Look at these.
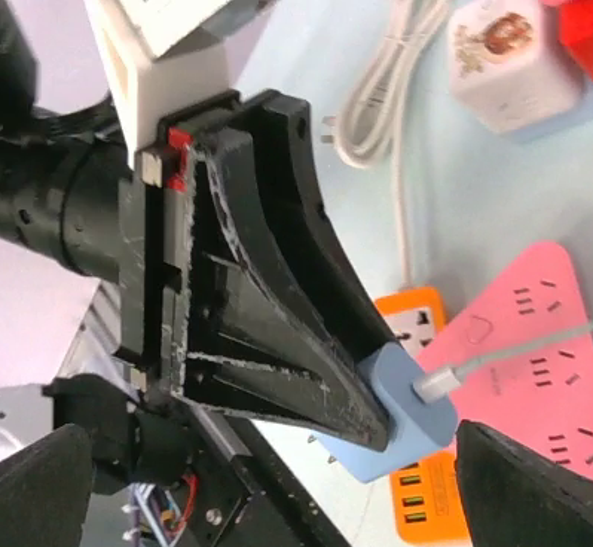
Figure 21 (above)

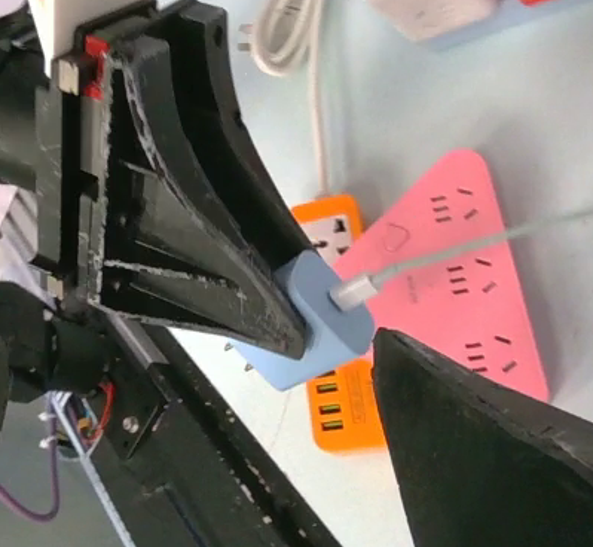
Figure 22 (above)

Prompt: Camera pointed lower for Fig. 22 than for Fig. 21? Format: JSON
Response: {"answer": "yes"}

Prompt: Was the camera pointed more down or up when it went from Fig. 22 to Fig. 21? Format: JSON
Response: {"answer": "up"}

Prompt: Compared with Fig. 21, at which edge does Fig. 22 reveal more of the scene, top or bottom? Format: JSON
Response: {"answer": "bottom"}

